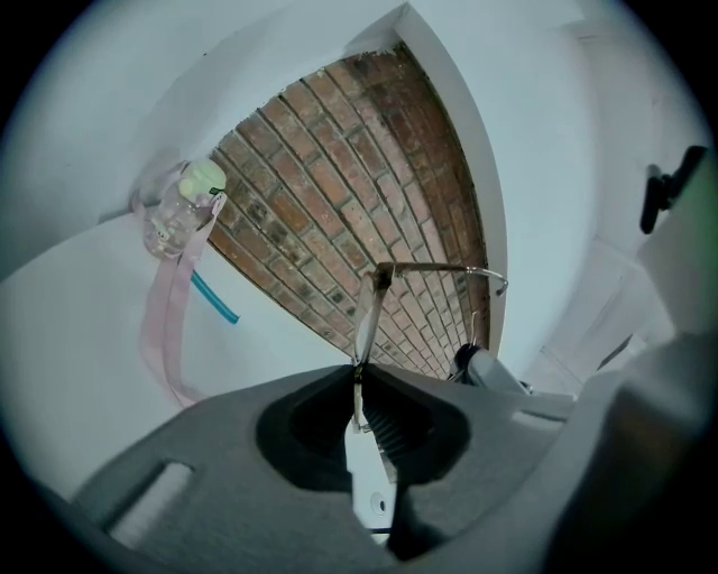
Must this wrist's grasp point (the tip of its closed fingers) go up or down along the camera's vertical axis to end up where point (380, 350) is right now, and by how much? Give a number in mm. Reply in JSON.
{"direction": "down", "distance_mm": 247}

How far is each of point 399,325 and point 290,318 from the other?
0.433 meters

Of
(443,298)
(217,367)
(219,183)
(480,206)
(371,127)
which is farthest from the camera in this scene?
(443,298)

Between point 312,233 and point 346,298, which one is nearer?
point 312,233

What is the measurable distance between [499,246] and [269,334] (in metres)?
0.740

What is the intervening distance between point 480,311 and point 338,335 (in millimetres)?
819

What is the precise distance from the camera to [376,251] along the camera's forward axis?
0.486 m

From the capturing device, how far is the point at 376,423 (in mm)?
86

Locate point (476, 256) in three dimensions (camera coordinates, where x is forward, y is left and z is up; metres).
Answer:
(0.617, -0.479, 0.117)

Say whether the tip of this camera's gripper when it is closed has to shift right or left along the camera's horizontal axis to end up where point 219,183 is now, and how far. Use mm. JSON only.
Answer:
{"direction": "left", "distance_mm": 224}

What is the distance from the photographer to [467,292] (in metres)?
0.718

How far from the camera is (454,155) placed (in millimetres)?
393

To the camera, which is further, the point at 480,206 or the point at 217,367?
the point at 480,206

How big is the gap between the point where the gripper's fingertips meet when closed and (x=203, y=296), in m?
0.345

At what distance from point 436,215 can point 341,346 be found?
585 mm

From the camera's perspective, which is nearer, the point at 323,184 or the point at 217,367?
the point at 217,367

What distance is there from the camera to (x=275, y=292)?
1.501ft

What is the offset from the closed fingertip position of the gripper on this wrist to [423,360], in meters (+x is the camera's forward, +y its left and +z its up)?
(0.814, -0.367, -0.401)

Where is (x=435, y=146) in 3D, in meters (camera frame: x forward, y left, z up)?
(0.371, -0.210, 0.386)

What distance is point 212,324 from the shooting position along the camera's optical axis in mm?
248

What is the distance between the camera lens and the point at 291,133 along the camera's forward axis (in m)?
0.285

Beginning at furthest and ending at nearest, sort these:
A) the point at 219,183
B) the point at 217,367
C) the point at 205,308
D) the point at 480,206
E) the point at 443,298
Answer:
the point at 443,298 → the point at 480,206 → the point at 205,308 → the point at 217,367 → the point at 219,183

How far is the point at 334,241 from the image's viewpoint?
437mm

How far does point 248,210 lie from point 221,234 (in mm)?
96

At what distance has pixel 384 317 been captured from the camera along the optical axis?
24.95 inches

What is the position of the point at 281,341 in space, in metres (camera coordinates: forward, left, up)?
(0.396, 0.202, -0.146)

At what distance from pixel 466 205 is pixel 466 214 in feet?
0.104
